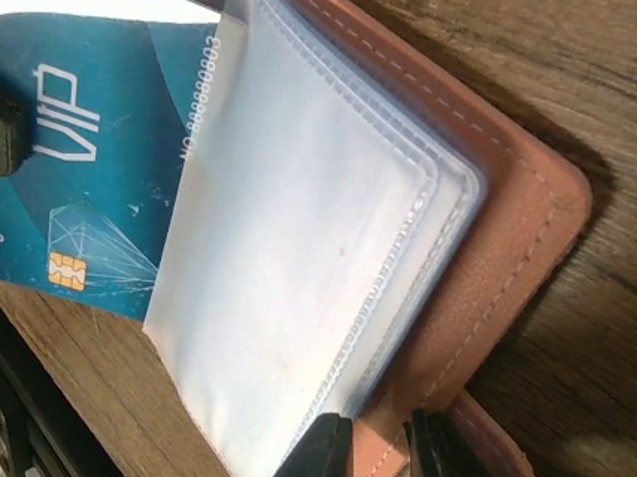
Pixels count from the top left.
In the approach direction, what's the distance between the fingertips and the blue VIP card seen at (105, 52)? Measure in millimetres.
33 millimeters.
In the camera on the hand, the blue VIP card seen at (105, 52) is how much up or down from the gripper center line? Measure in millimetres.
58 millimeters up.
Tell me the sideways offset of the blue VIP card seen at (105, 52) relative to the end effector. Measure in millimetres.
49 millimeters left.
